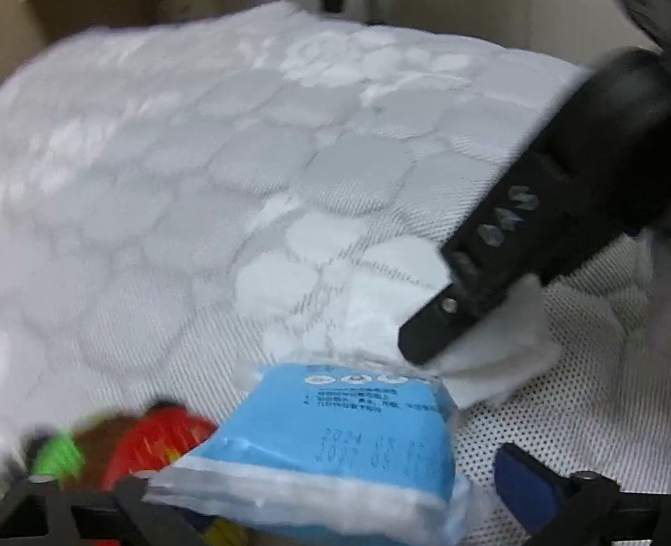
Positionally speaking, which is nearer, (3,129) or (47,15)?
(3,129)

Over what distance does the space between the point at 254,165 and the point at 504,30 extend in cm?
122.5

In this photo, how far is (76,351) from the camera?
262 mm

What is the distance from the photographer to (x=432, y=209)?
0.275m

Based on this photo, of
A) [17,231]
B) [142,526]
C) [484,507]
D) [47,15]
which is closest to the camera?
[142,526]

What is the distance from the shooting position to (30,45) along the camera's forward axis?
69.5cm

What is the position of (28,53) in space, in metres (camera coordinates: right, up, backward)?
(-0.569, 0.424, -0.696)

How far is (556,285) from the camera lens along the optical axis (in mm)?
231

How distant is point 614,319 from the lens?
0.694 feet

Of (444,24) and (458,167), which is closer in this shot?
(458,167)

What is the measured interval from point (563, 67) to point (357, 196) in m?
0.238

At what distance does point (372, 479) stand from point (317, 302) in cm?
14.7

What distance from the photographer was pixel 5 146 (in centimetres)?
47.5

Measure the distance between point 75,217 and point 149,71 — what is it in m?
0.224

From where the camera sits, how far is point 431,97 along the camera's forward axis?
34.6cm

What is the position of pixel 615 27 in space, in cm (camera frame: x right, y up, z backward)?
(74.9, 71.1, -104.9)

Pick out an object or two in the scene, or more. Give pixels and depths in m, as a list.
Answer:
- wipe [500, 358]: 0.175 m
- patterned white bed cover [210, 165]: 0.340 m

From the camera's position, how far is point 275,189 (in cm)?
31.0
